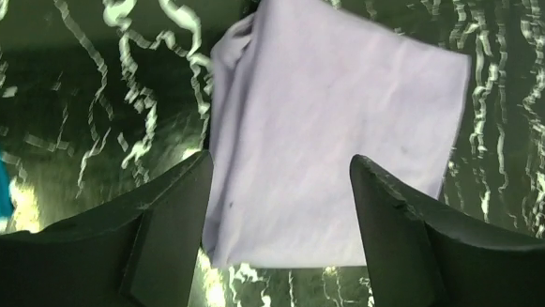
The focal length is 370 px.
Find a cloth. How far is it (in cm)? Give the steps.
Pixel: (318, 86)
Opposite edges: (330, 264), (342, 11)
Size in the image = √((342 - 330)² + (264 - 11)²) = 253 px
Physical size ≈ 22.0 cm
Depth = focal length × physical size / size in the image = 370 × 22.0 / 253 = 32.2 cm
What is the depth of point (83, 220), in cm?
7.8
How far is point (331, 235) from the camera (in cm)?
31.5
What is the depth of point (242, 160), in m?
0.272
